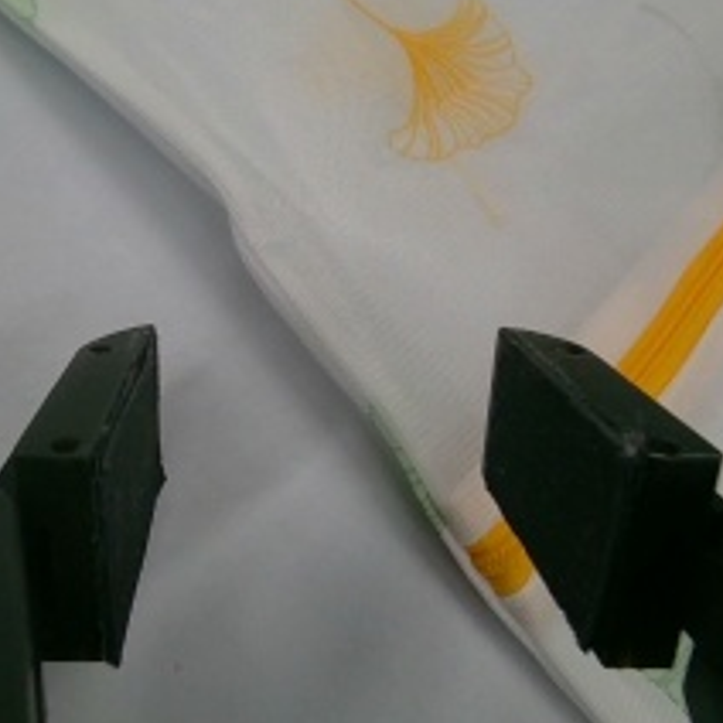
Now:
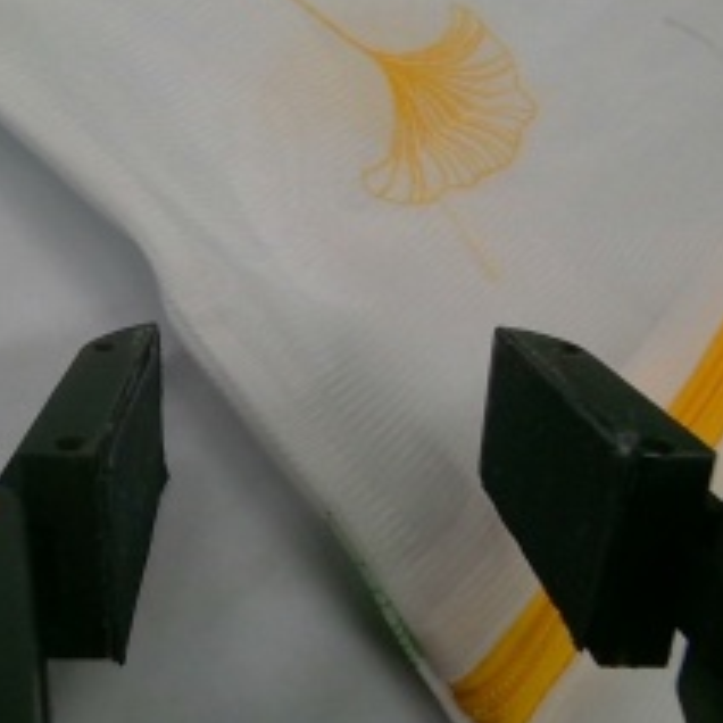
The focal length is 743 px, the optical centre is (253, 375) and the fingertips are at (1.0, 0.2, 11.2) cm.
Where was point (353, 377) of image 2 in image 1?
[387, 300]
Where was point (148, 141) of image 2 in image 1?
[208, 104]
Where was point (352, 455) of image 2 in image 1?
[388, 362]
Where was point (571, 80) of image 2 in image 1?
[560, 58]
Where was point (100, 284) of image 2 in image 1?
[173, 224]
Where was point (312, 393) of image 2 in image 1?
[355, 312]
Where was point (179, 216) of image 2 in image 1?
[236, 169]
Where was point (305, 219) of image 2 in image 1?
[339, 175]
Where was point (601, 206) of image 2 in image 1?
[585, 171]
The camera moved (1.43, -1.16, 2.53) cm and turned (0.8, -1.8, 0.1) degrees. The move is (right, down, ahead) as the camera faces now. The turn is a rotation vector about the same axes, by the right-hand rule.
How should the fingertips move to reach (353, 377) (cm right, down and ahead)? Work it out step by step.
In image 1: (387, 300)
Lens distortion: small
With the camera's turn undone = (387, 300) rotated by (-0.8, 1.8, -0.1) degrees = (411, 310)
Parallax in y = 310 − 377 = -67 px
Pixels from centre = 310 − 375 = -65 px
Depth = (focal length × move down − pixels from centre × move ahead) ÷ parallax = (743 × (-1.16) − (-65) × 2.53) ÷ (-67) = (-861.88 − (-164.45)) ÷ (-67) = -697.43 ÷ (-67) = 10.4 cm
Right of the camera = (x − centre x) × depth ÷ focal length = (353 − 253) × 10.4 ÷ 743 = 1.4 cm
Down from the camera = (y − centre y) × depth ÷ focal length = (377 − 375) × 10.4 ÷ 743 = 0.0 cm
Offset = (right, down, depth) − fingertips = (1.4, 0.0, 10.4) − (1.0, 0.2, 11.2) = (0.4, -0.2, -0.8) cm
Between the fingers? yes
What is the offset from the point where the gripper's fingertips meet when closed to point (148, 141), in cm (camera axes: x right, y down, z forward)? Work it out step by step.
In image 1: (208, 104)
Lens distortion: small
With the camera's turn undone = (208, 104) rotated by (-0.8, 1.8, -0.1) degrees = (231, 116)
Parallax in x = 231 − 148 = 83 px
Pixels from centre = 231 − 253 = -22 px
Depth = (focal length × move right − pixels from centre × move ahead) ÷ parallax = (743 × 1.43 − (-22) × 2.53) ÷ 83 = (1062.49 − (-55.66)) ÷ 83 = 1118.15 ÷ 83 = 13.5 cm
Right of the camera = (x − centre x) × depth ÷ focal length = (148 − 253) × 13.5 ÷ 743 = -1.9 cm
Down from the camera = (y − centre y) × depth ÷ focal length = (141 − 375) × 13.5 ÷ 743 = -4.3 cm
Offset = (right, down, depth) − fingertips = (-1.9, -4.3, 13.5) − (1.0, 0.2, 11.2) = (-2.9, -4.5, 2.3) cm
Between the fingers? no
